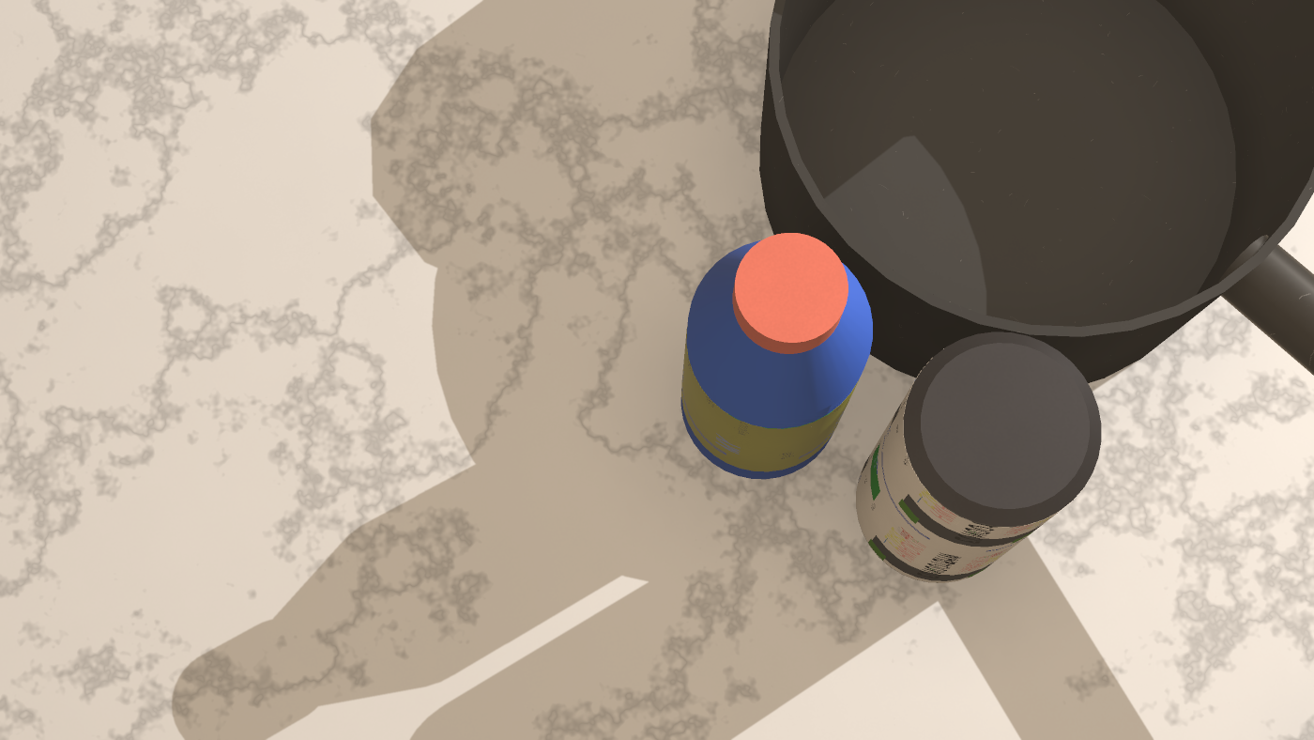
The can seen at 978,456 sits 547 mm from the camera.
Between pixel 198,504 and the bottle seen at 772,355, the one that lies farther from the camera is pixel 198,504.
Of pixel 1100,114 and pixel 974,392, the one farther from the camera is pixel 1100,114.
The bottle seen at 772,355 and the can seen at 978,456 sit about 61 mm from each other.
From where the picture was taken, pixel 674,354 is about 690 mm away.
Pixel 1148,79 is at a depth of 708 mm.
The real-world distance between pixel 974,392 and pixel 933,533 is approximately 55 mm.
